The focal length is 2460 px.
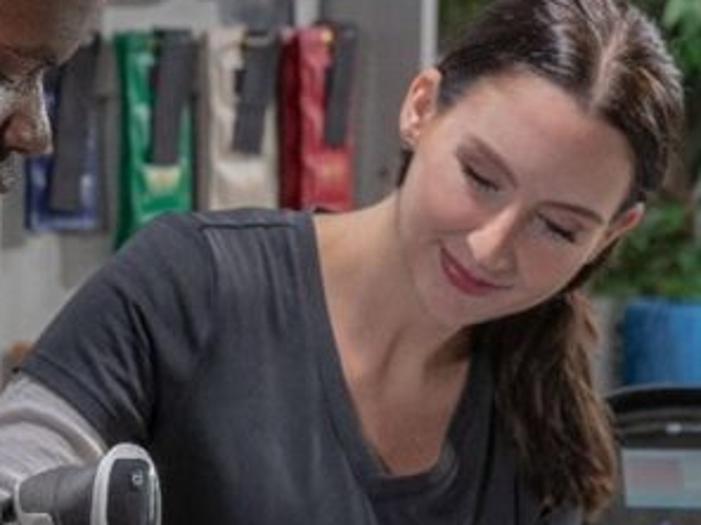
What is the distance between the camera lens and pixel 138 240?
1755mm

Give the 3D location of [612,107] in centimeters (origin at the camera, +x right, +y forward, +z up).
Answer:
(18, 170, 11)

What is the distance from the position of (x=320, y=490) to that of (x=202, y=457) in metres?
0.08

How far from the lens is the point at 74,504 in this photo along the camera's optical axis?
52.8 inches

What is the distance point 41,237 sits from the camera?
290cm

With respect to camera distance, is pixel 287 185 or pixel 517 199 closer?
pixel 517 199

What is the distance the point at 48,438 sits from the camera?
63.6 inches

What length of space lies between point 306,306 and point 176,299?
97 millimetres

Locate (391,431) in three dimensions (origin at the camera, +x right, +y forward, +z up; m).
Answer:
(0.03, 1.73, -0.12)

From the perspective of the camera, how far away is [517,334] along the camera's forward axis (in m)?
1.78

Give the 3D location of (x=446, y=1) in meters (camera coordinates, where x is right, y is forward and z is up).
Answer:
(0.15, 3.92, 0.41)

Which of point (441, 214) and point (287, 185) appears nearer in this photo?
point (441, 214)

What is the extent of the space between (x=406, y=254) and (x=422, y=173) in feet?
0.19

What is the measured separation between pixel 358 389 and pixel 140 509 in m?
0.42

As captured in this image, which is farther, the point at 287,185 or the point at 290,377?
the point at 287,185

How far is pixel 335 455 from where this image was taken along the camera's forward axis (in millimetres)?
1704

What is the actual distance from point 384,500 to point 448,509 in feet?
0.16

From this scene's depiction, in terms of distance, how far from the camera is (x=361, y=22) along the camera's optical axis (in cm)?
326

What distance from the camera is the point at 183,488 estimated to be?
1.69m

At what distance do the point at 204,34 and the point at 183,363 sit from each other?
1331mm

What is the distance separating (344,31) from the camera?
10.4 feet
